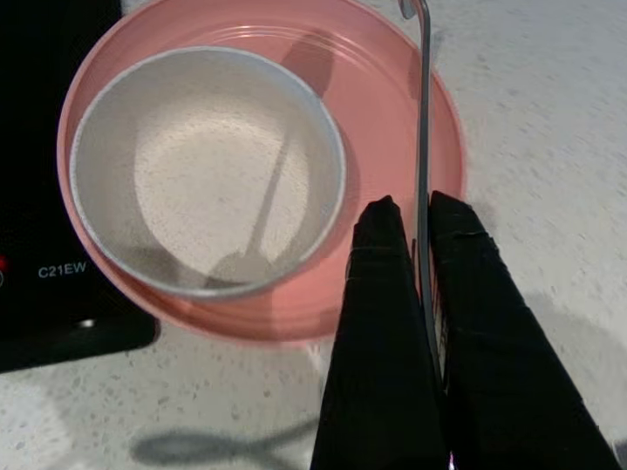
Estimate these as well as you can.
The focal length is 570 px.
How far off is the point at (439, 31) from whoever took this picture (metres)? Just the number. 0.363
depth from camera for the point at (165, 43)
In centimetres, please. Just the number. 31.0
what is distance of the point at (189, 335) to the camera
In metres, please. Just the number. 0.294
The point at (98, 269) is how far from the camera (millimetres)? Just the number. 291
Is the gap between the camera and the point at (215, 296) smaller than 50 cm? yes
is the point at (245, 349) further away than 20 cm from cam yes
